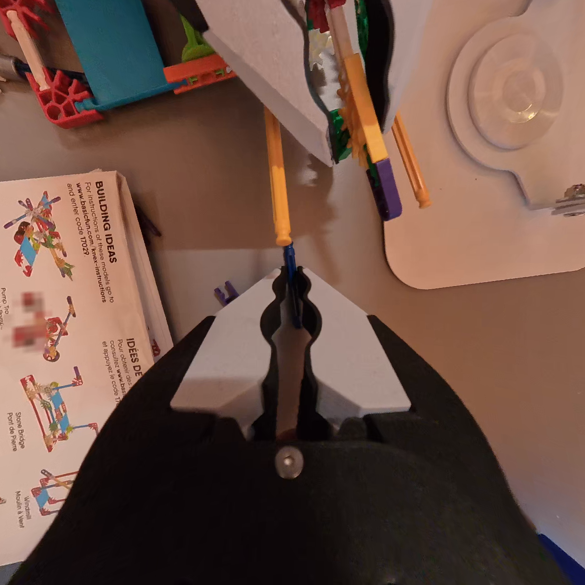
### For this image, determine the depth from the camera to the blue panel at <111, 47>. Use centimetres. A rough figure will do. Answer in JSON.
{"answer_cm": 12}

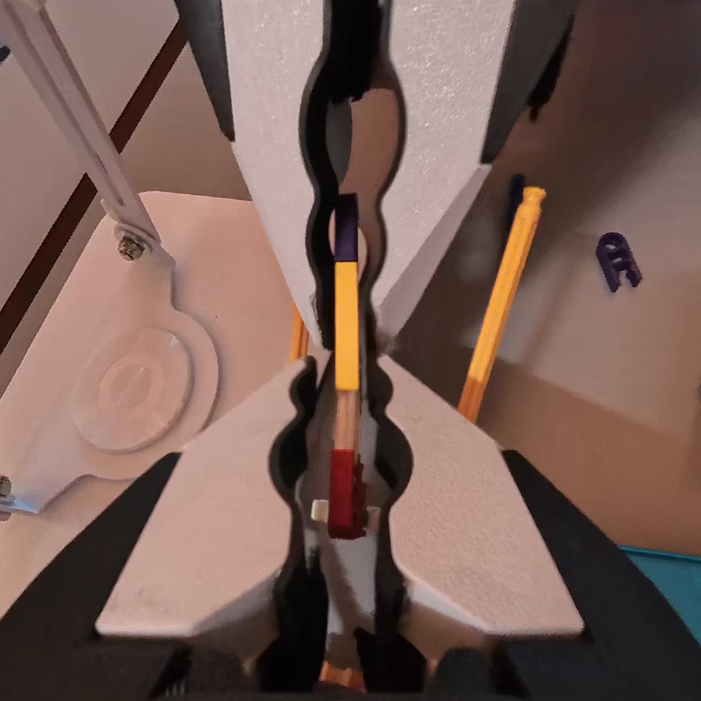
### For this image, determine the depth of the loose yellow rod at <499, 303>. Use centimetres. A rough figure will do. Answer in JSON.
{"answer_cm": 14}

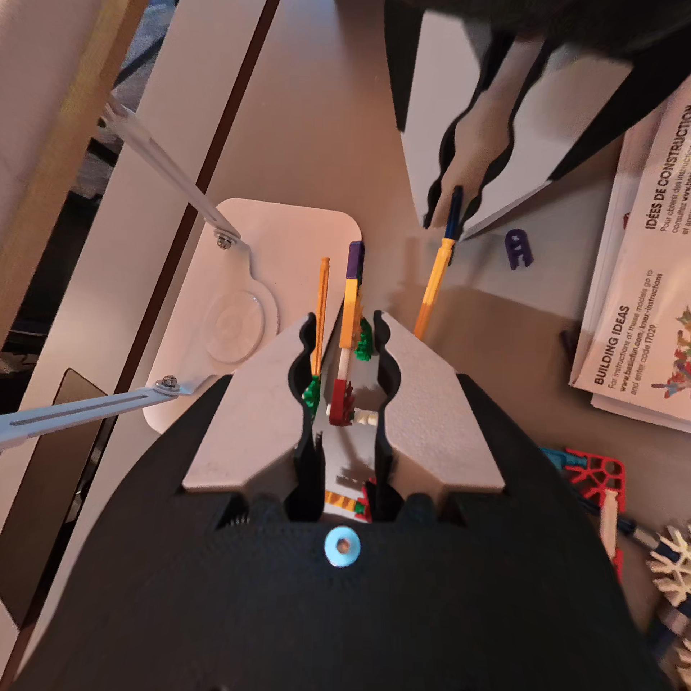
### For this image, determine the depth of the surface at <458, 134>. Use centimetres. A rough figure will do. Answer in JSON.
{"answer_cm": 20}

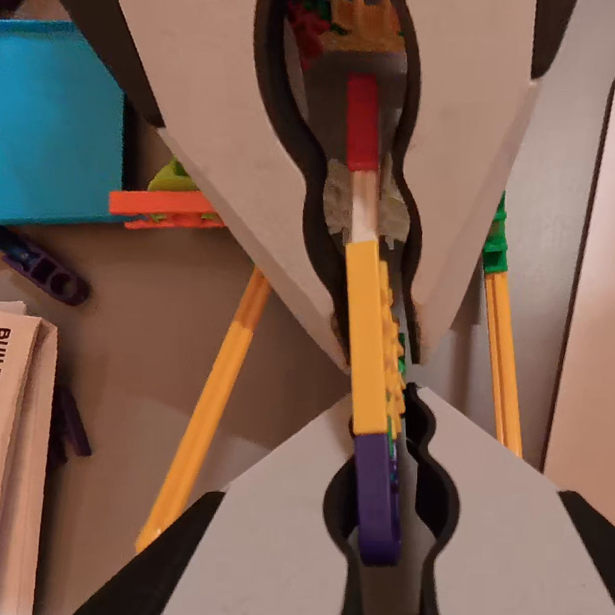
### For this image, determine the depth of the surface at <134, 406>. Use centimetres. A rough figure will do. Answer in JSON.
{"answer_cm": 17}

